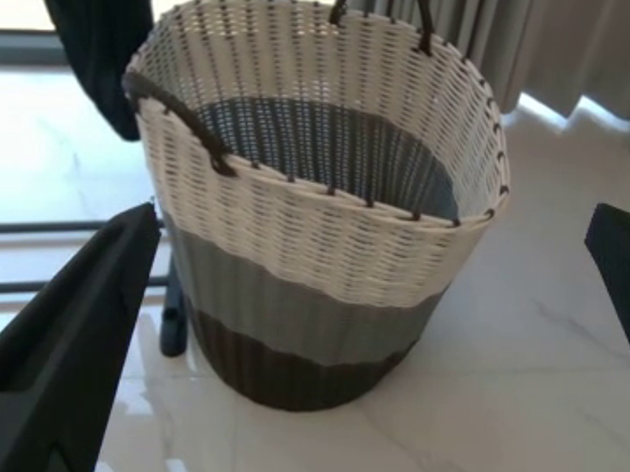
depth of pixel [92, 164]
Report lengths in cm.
It's 122.2 centimetres away.
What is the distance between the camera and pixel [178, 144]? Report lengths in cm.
56.9 centimetres, roughly.
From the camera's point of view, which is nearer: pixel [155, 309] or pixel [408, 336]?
It looks like pixel [408, 336] is nearer.
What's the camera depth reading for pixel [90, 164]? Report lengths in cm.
Depth: 122.1 centimetres.
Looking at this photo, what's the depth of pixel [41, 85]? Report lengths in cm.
Estimated at 141.8 centimetres.
